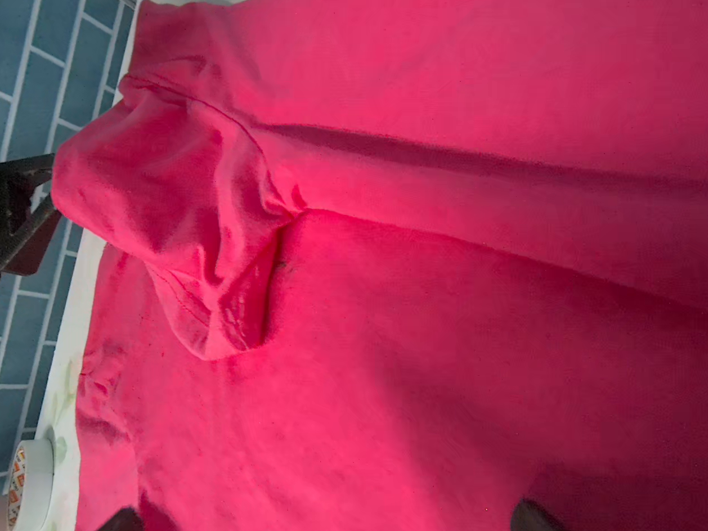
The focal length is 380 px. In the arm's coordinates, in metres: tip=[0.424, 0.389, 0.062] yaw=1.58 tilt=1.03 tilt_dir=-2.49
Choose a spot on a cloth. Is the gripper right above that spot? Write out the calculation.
Cloth: at (464, 194)
Spot straight below the gripper: (402, 500)
Gap right in the picture ~ 0.036 m
Gap up in the picture ~ 0.082 m
Picture right, in the arm's axes = (cos(yaw), sin(yaw)) = (cos(1.58), sin(1.58)) = (-0.009, 1.000)
Picture up, in the arm's axes = (-sin(yaw), cos(yaw)) = (-1.000, -0.009)
Move = gap right * picture right + gap up * picture up = 0.036 * (-0.009, 1.000) + 0.082 * (-1.000, -0.009) = (-0.082, 0.035) m
New position = tip + move = (0.424, 0.389) + (-0.082, 0.035) = (0.342, 0.424) m
Length of the move = sqrt((-0.082)**2 + 0.035**2) = 0.089 m
Lined up (within 0.02 m)? 0.089 >= 0.02, so no
